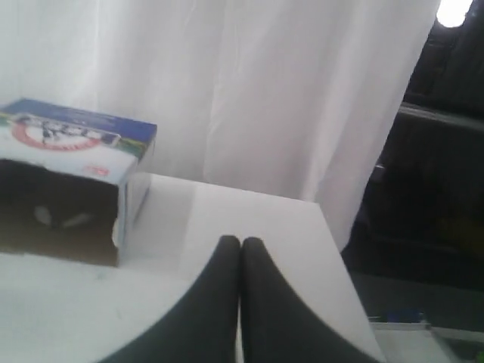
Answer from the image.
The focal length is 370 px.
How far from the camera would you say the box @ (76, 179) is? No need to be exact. 18 inches from the camera.
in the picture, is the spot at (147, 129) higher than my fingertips Yes.
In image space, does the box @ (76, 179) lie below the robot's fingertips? No.
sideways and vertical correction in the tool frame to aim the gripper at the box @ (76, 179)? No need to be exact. Move 8 inches left and 4 inches down.
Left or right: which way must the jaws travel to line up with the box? Going by the photo, left.
